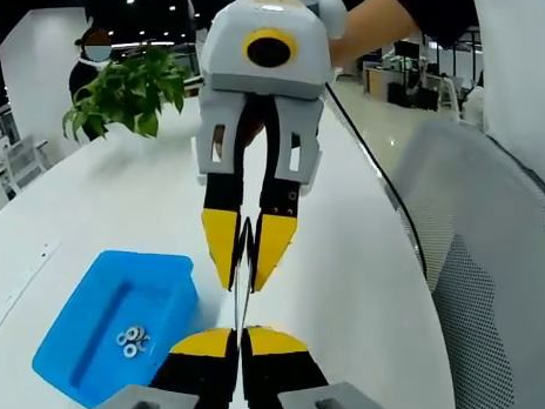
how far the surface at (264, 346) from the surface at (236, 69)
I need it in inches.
5.6 inches
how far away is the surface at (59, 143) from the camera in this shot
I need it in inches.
83.2 inches
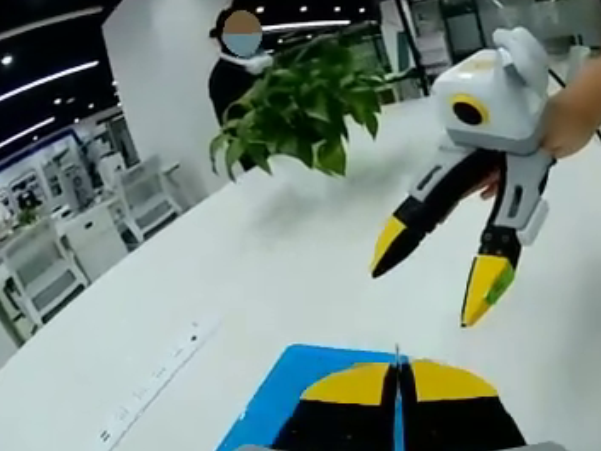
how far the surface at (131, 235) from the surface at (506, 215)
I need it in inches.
112.4 inches
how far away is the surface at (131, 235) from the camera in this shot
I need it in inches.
103.9 inches
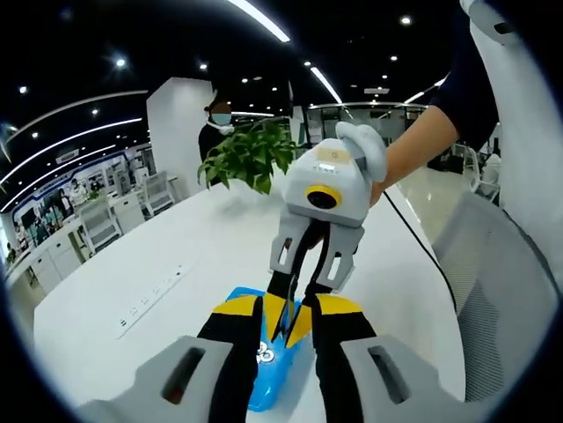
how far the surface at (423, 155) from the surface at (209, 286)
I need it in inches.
17.7 inches
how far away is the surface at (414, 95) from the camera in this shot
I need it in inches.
160.7 inches
